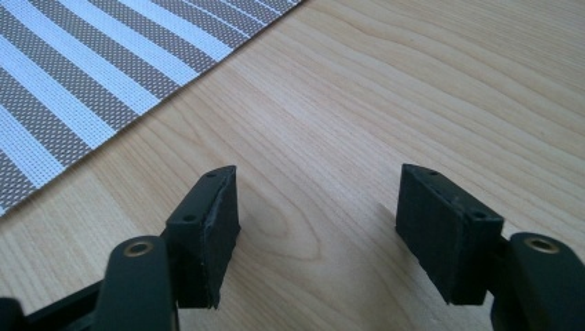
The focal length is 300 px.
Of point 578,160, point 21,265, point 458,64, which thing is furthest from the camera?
point 458,64

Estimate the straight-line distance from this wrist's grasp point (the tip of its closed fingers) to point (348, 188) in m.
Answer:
0.013

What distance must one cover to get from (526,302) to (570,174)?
0.324 feet

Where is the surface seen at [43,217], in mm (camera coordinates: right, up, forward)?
(-91, -19, 109)

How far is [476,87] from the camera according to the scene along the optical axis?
14.1cm

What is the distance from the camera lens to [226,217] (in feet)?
0.264

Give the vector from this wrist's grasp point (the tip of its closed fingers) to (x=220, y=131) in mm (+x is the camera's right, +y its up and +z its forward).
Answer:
(-39, 23, 16)

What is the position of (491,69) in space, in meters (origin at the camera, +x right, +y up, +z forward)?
(0.100, 0.048, 0.147)

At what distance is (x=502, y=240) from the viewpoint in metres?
0.065

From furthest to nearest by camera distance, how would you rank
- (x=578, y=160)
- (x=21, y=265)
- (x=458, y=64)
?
(x=458, y=64)
(x=578, y=160)
(x=21, y=265)

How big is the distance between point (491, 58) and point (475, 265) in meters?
0.132

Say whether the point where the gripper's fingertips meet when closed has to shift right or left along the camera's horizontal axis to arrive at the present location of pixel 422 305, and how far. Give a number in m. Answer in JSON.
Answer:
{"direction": "right", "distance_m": 0.032}

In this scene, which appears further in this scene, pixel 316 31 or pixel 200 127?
pixel 316 31

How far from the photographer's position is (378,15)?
17.0 cm

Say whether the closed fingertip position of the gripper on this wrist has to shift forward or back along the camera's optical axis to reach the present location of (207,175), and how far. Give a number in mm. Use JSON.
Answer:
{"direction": "back", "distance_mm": 26}

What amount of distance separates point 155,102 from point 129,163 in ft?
0.105

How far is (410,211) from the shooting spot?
8.5cm

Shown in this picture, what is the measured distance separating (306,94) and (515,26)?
0.127 metres

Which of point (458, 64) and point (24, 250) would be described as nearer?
point (24, 250)

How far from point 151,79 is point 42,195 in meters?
0.067

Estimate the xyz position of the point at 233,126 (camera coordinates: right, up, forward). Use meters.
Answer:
(-0.025, 0.017, 0.130)

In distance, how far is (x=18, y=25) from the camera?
16.3cm

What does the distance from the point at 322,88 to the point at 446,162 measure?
6.3 centimetres

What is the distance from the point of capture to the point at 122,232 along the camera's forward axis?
10.6 centimetres

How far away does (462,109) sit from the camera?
13.4 centimetres

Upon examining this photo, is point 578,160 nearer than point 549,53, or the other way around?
point 578,160

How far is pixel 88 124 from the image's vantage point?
0.424 ft
